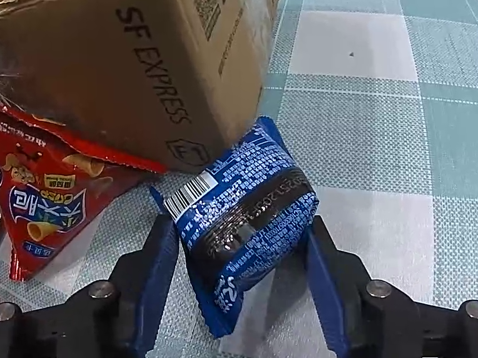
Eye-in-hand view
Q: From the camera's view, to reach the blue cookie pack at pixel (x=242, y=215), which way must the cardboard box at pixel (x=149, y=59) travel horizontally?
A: right
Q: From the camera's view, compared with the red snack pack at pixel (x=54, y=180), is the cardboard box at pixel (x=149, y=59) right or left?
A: right
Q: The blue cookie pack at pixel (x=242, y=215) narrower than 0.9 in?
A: no
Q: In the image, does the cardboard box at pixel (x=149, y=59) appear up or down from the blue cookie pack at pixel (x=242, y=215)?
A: up
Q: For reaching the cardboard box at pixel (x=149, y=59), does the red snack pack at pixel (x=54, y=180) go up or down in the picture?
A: up
